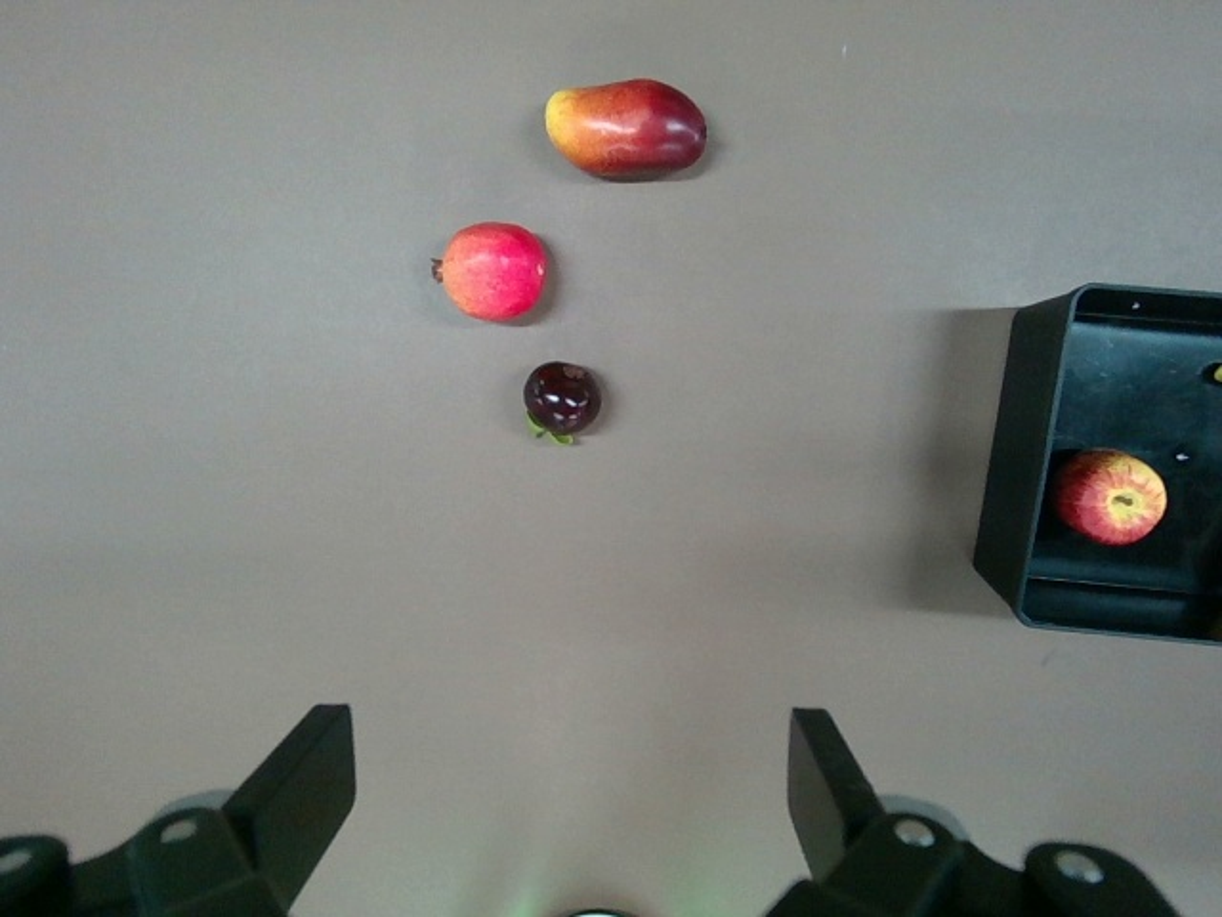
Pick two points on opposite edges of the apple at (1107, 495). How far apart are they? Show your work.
Actual span ≈ 6.7 cm
Edges: (1087, 537), (1128, 455)
Span in the image = sqrt((1128 - 1087)^2 + (537 - 455)^2) = 92 px
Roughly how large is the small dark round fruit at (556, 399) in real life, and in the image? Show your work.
Actual span ≈ 6.0 cm
Edges: (524, 399), (600, 399)
Span in the image = 600 - 524 = 76 px
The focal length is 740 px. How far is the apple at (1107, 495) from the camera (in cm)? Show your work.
Distance = focal length * actual span / span in the image = 740 * 6.7 / 92 = 53.9 cm
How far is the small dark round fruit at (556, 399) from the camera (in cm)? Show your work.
Distance = focal length * actual span / span in the image = 740 * 6.0 / 76 = 58.4 cm
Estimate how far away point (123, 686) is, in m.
0.696
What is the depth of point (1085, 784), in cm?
65.0
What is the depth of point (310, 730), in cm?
13.7
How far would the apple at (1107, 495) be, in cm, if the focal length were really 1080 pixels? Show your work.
Distance = focal length * actual span / span in the image = 1080 * 6.7 / 92 = 78.7 cm
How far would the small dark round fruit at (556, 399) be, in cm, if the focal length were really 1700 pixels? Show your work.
Distance = focal length * actual span / span in the image = 1700 * 6.0 / 76 = 134.2 cm
